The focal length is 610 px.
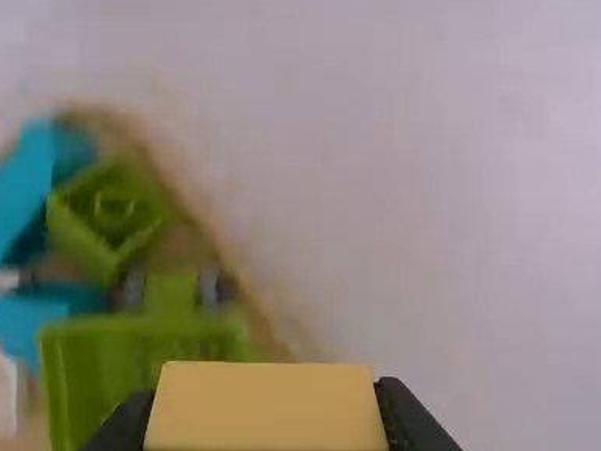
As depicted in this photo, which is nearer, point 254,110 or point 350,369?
point 350,369

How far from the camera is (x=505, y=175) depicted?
0.665 ft

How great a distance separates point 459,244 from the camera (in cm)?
20.8

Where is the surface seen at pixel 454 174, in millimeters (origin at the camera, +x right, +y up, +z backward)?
(51, 17, -206)

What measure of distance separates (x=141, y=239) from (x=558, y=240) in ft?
0.459

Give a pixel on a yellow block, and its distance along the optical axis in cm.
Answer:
[267, 408], 8.5 cm

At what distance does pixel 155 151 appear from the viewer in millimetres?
227

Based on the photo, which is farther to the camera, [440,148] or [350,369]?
[440,148]

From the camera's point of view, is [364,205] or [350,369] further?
[364,205]

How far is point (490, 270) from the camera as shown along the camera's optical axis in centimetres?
20.7

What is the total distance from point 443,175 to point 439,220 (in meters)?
0.015

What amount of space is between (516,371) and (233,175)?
0.118 m

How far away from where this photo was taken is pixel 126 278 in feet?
0.712

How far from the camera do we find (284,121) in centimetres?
21.6

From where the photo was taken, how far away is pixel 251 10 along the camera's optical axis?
21.4cm

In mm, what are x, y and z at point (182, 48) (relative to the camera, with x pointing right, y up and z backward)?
(-44, 66, -221)

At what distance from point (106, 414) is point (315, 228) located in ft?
0.318

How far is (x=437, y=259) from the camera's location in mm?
210
